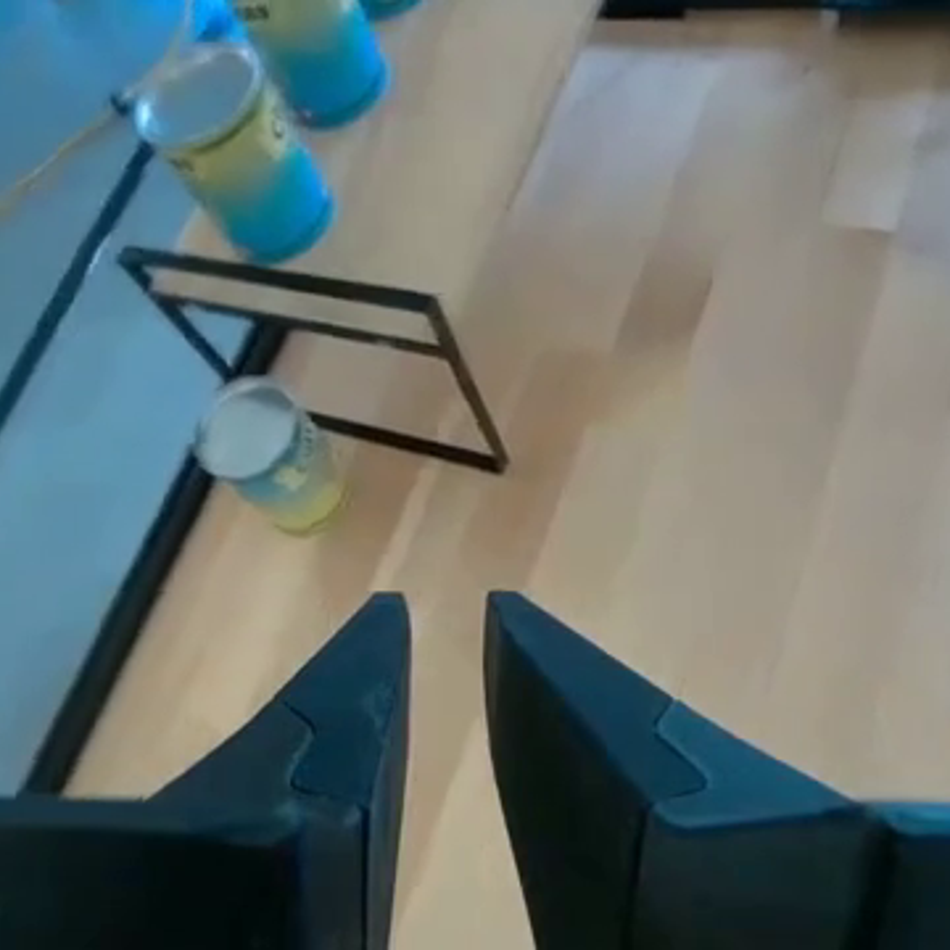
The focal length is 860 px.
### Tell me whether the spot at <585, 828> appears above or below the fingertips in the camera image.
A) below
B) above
A

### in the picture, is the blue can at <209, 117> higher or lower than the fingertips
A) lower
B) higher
B

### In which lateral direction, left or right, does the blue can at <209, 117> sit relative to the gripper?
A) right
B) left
B

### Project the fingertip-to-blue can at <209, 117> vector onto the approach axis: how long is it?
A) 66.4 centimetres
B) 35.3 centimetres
B

